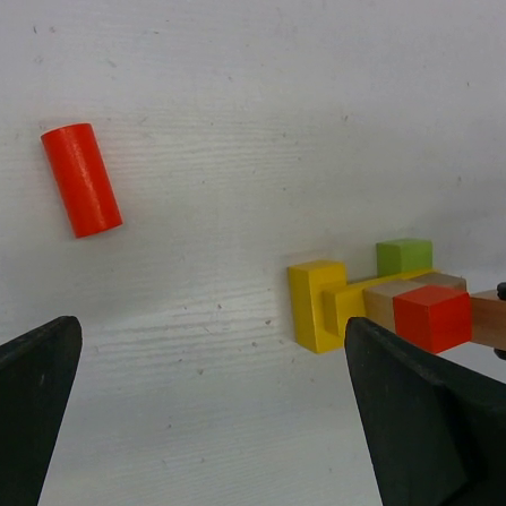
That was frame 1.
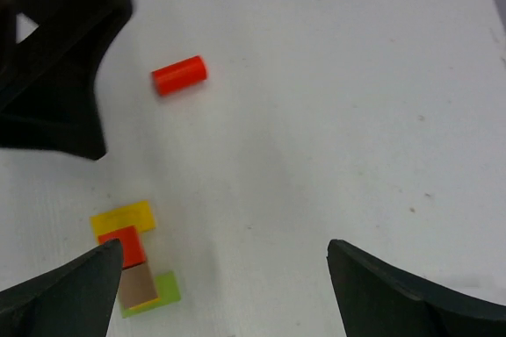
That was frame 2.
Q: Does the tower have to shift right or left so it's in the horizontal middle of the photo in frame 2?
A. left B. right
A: B
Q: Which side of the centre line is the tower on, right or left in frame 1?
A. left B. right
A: B
